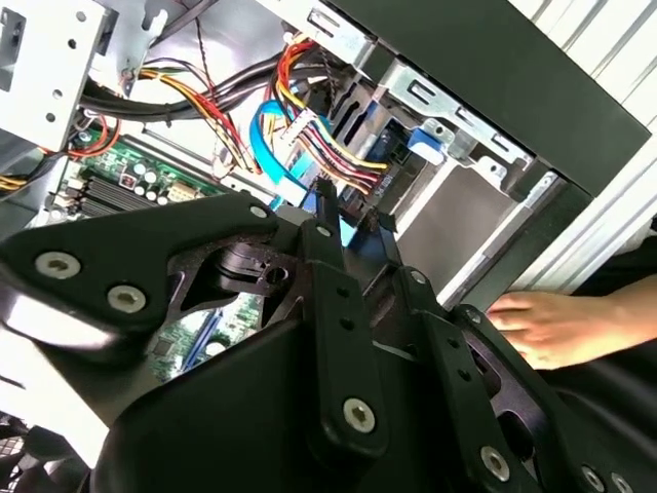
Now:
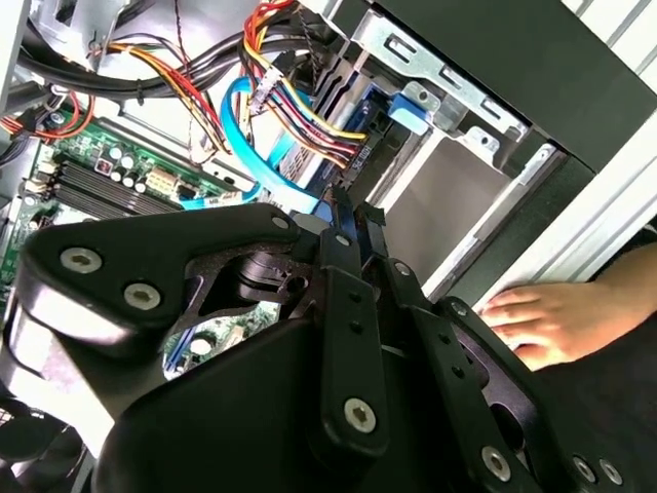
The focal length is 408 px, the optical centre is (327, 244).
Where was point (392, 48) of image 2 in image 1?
[414, 92]
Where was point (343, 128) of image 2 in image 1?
[365, 158]
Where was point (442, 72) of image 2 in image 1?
[458, 112]
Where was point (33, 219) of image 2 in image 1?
hidden
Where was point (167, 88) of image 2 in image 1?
[194, 111]
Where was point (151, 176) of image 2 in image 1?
[173, 190]
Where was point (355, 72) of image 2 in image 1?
[373, 102]
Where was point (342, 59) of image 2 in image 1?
[357, 84]
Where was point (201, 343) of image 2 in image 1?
[216, 346]
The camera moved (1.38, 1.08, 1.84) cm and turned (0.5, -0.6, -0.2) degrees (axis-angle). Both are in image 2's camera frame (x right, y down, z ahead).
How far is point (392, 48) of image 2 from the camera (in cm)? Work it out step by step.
Same point in image 1: (414, 92)
Lens distortion: small
With the camera's turn undone = (414, 92) rotated by (-0.5, 0.6, 0.2) degrees = (419, 96)
Disparity in y = 96 - 48 = 48 px
Pixels from centre = 96 - 244 = -148 px
Depth = (focal length × move down - pixels from centre × move ahead) / disparity = (408 × 1.08 - (-148) × 1.84) / 48 = (440.64 - (-272.32)) / 48 = 712.96 / 48 = 14.9 cm
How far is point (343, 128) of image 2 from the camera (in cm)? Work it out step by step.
Same point in image 1: (365, 158)
Lens distortion: small
With the camera's turn undone = (365, 158) rotated by (-0.5, 0.6, 0.2) degrees = (370, 162)
Disparity in y = 162 - 128 = 34 px
Pixels from centre = 162 - 244 = -82 px
Depth = (focal length × move down - pixels from centre × move ahead) / disparity = (408 × 1.08 - (-82) × 1.84) / 34 = (440.64 - (-150.88)) / 34 = 591.52 / 34 = 17.4 cm
